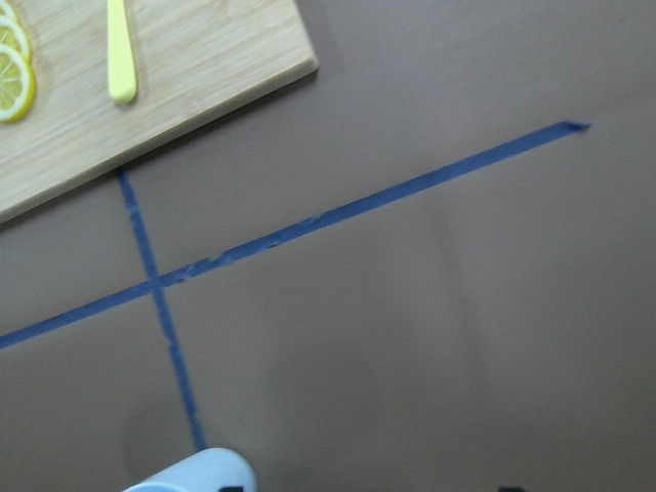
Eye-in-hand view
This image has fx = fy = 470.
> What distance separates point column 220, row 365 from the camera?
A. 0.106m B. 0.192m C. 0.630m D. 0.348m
D
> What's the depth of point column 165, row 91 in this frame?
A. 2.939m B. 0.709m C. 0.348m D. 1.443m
C
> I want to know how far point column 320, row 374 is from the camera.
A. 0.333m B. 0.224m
A
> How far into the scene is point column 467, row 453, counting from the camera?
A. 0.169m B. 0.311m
B
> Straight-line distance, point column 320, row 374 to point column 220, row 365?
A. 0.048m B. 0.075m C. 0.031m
B
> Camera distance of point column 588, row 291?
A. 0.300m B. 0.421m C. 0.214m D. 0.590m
A
